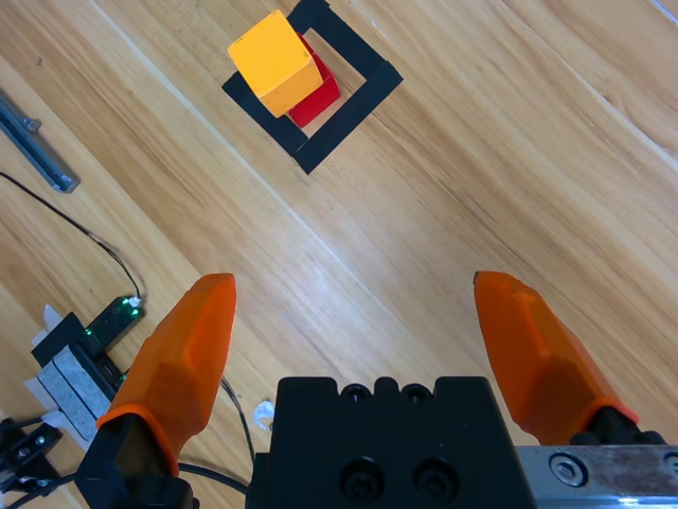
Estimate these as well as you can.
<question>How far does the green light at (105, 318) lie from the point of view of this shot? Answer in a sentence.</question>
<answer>In this image, the depth of the green light at (105, 318) is roughly 13.4in.</answer>
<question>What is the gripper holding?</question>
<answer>The gripper isn't holding anything.</answer>
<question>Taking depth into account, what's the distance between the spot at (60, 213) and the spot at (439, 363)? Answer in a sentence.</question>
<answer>A straight line from the spot at (60, 213) to the spot at (439, 363) would be 13.4in long.</answer>
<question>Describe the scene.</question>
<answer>A gripper with two orange fingers is open above a light wooden surface. Ahead of it, a yellow-orange block sits with a red one inside a black outline. Cables and a small dark device with green lights are on the left.</answer>
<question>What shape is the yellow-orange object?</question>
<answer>Roughly a cube</answer>
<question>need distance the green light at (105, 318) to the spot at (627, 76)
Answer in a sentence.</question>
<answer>Measured in 3D, the distance from the green light at (105, 318) to the spot at (627, 76) is 17.3in.</answer>
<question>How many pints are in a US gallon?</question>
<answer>There are 8 pints in a US gallon.</answer>
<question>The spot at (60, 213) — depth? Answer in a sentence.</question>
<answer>The distance between the lens and the spot at (60, 213) is 14.0in.</answer>
